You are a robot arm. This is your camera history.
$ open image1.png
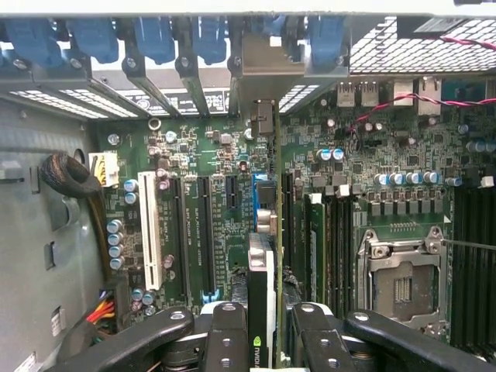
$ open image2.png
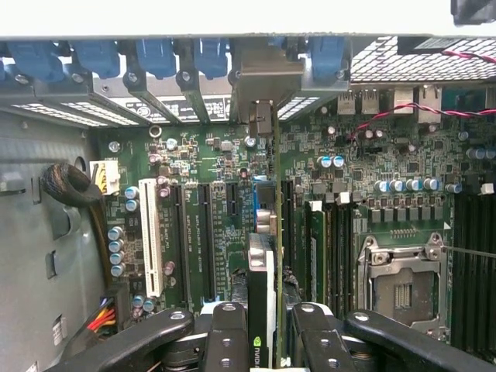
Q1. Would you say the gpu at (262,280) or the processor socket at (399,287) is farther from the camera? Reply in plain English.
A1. It would be the processor socket.

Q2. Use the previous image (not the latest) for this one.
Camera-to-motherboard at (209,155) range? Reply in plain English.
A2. I'd say 22.9 centimeters.

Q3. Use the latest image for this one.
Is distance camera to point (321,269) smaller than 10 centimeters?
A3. No

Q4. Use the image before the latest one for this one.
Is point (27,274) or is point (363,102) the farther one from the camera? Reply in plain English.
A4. Point (363,102), it's more distant.

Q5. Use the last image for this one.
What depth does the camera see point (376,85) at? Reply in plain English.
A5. Estimated at 20.0 centimeters.

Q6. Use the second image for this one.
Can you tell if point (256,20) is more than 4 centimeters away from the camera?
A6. Yes

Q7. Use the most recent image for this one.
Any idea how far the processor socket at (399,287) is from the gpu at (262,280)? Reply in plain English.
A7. 17.6 centimeters

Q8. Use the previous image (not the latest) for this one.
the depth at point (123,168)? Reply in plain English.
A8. Its depth is about 22.5 centimeters.

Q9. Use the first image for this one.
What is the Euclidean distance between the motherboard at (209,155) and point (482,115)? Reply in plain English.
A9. Approximately 21.9 centimeters.

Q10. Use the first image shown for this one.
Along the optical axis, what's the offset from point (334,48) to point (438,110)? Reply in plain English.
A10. 9.7 centimeters behind.

